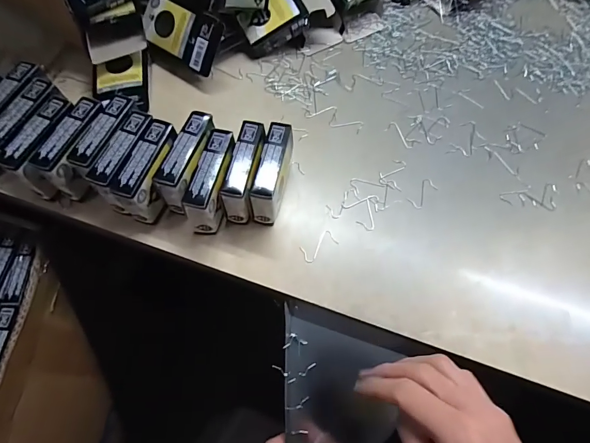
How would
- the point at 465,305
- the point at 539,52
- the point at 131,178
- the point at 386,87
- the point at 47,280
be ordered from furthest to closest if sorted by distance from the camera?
the point at 539,52 → the point at 386,87 → the point at 47,280 → the point at 465,305 → the point at 131,178

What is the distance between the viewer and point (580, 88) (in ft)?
1.411

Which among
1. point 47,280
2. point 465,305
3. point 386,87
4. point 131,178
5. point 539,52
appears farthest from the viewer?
point 539,52

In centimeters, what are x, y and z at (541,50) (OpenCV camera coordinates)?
(30.6, -21.1, 45.2)

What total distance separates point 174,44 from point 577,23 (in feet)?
1.683

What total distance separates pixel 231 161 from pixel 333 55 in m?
0.216

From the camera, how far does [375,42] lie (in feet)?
1.430

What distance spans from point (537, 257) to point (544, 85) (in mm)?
225

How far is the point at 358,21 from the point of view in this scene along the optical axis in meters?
0.444

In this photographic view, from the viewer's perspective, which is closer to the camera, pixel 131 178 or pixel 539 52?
pixel 131 178

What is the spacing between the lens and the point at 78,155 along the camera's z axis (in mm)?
283

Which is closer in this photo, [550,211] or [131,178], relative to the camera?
[131,178]

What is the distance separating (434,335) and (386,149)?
7.28 inches

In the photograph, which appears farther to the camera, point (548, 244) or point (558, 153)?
point (558, 153)

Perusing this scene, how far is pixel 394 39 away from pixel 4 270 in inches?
19.40

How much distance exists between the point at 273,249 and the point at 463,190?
0.650 ft

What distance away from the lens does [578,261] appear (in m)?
0.337

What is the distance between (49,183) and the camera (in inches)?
12.11

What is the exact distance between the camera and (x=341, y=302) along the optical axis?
0.308 m

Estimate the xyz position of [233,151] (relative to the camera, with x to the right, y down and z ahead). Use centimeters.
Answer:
(-5.0, -5.7, 29.7)

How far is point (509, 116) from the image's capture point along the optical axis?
406mm

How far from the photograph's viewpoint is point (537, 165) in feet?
1.249

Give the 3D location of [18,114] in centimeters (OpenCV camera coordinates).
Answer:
(-22.3, -8.6, 29.4)
